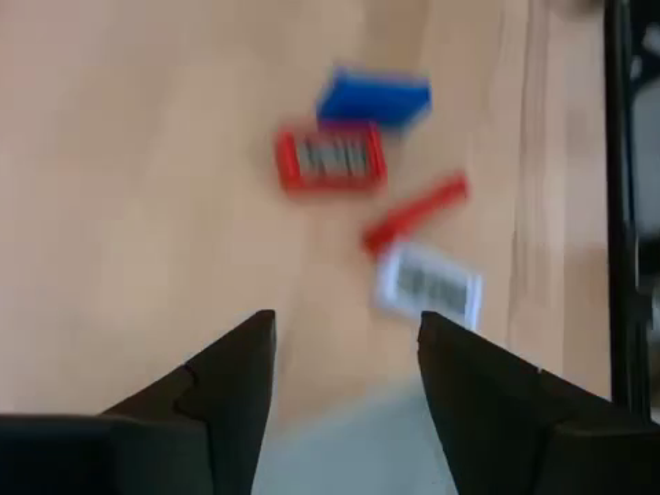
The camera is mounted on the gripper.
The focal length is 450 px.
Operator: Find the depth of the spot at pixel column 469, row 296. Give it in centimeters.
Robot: 28.0 centimeters
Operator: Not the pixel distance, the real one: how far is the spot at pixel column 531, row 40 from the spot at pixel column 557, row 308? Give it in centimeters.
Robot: 23.4 centimeters
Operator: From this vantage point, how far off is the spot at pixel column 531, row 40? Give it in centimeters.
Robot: 39.1 centimeters
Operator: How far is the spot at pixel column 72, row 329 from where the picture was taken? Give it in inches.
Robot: 7.4 inches
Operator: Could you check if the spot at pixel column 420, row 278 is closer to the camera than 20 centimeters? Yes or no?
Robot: no
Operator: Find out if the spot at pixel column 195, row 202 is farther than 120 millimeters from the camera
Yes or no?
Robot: yes
